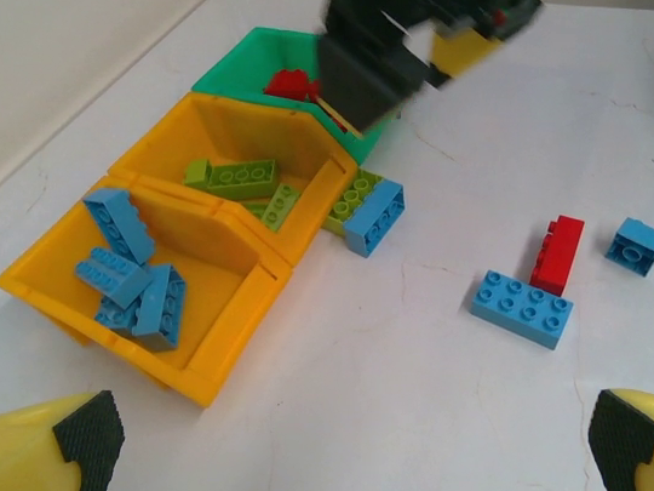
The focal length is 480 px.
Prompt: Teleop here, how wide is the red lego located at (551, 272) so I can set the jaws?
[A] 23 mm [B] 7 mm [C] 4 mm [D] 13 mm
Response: [A]

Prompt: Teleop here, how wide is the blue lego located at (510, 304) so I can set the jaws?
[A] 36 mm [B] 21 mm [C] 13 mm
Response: [A]

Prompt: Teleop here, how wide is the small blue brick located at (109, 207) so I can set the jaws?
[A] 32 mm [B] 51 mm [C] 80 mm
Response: [A]

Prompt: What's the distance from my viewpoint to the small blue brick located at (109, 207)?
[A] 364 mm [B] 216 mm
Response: [A]

